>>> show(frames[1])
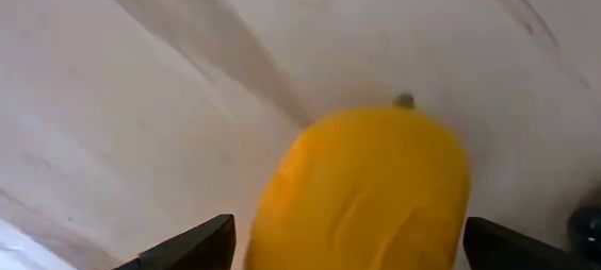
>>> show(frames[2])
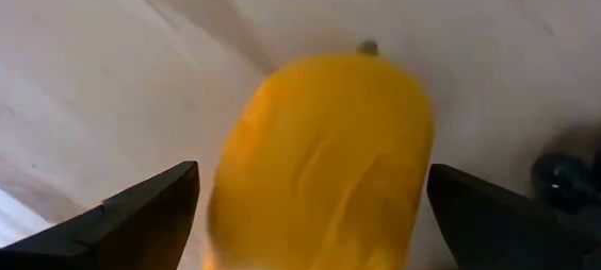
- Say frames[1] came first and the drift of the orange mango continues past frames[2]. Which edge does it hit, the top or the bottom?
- the top
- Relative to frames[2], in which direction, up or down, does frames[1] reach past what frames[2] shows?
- up
